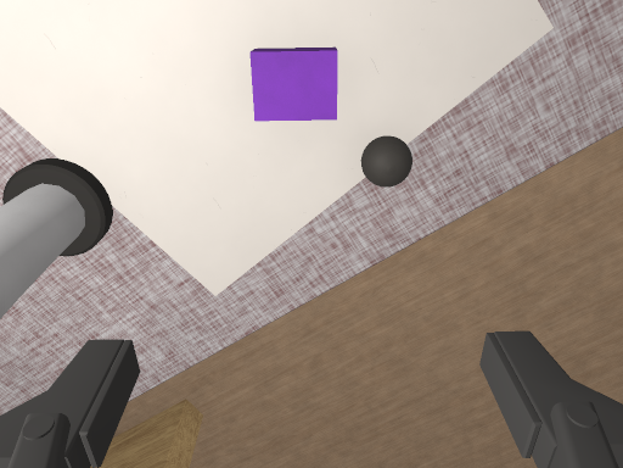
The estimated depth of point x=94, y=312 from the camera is 48.7 centimetres.
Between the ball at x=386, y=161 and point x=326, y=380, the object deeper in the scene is point x=326, y=380.
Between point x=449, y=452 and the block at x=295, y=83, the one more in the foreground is the block at x=295, y=83.
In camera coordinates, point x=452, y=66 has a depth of 37.8 centimetres.
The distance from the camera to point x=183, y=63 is 37.8 centimetres.
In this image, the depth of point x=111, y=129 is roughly 40.1 centimetres.
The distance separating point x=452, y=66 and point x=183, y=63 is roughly 21.9 centimetres.
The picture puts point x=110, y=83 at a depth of 38.5 centimetres.
